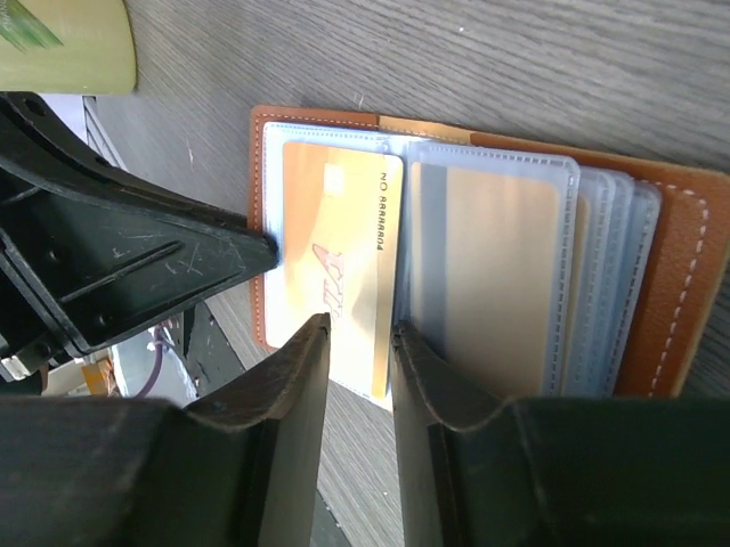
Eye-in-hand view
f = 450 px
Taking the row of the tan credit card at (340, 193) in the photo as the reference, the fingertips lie below it.
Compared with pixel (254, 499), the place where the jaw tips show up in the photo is higher.
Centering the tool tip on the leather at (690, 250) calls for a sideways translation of 62mm right.
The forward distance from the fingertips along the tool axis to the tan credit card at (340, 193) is 32mm.
